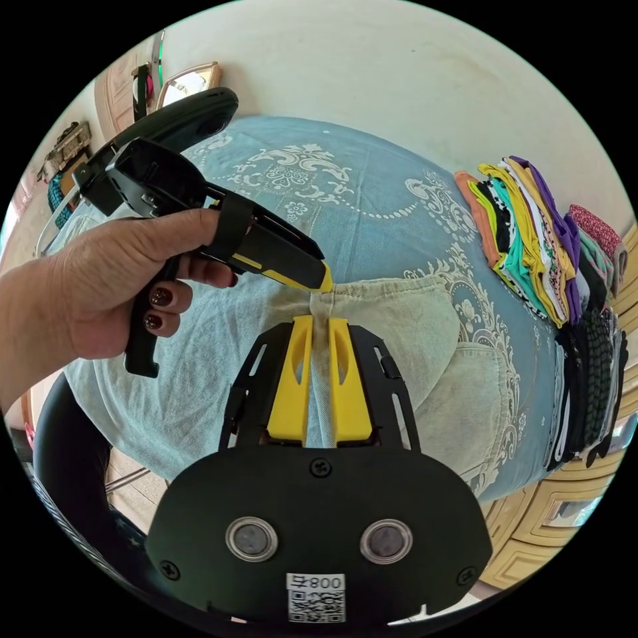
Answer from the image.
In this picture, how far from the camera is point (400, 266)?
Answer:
The range from the camera to point (400, 266) is 29.6 cm.
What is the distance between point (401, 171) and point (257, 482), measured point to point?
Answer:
Going straight from point (401, 171) to point (257, 482) covers 69.9 cm.
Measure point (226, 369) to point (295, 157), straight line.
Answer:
Straight-line distance, point (226, 369) to point (295, 157): 52.9 cm.
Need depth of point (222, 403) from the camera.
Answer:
The depth of point (222, 403) is 18.1 cm.
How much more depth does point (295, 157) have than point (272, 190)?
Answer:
The additional distance from the camera to point (295, 157), beyond point (272, 190), is 5.5 cm.
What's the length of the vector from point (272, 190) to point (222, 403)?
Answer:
Point (272, 190) and point (222, 403) sit about 39.0 cm from each other.
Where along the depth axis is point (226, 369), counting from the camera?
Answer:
The distance from the camera to point (226, 369) is 19.1 cm.
